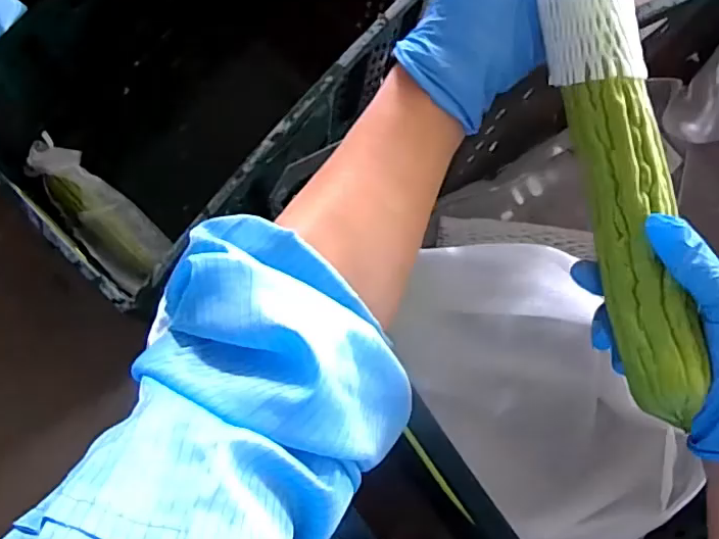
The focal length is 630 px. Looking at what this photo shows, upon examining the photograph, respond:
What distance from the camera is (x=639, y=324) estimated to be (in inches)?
12.06

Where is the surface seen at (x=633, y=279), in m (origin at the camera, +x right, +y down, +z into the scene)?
(0.144, 0.007, 0.311)

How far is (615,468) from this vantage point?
20.73 inches

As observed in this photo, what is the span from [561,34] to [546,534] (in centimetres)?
39.8

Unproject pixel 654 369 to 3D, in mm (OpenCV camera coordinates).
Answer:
(150, 55, 299)

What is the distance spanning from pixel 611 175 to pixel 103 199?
0.815 m

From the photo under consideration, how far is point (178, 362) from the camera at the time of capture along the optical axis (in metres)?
0.282

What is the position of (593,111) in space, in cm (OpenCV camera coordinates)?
(12.8, -8.6, 32.1)

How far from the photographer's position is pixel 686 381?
290mm

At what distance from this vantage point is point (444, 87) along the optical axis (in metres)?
0.336

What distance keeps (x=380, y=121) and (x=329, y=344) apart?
5.27 inches

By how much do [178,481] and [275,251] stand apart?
12.4 centimetres

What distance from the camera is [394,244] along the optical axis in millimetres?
325

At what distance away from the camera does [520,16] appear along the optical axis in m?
0.340

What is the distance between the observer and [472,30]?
0.329 m

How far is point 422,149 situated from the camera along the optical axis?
1.091ft
